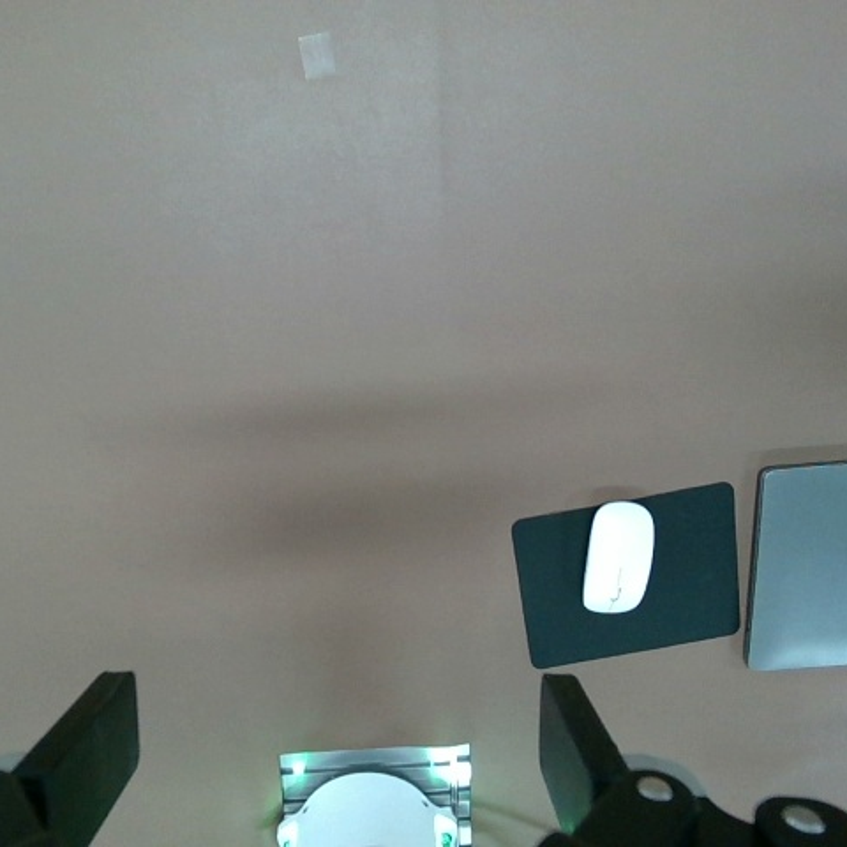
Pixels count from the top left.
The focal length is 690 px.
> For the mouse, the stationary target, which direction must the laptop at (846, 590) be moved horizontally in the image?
left
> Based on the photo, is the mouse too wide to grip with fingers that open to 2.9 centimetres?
Yes
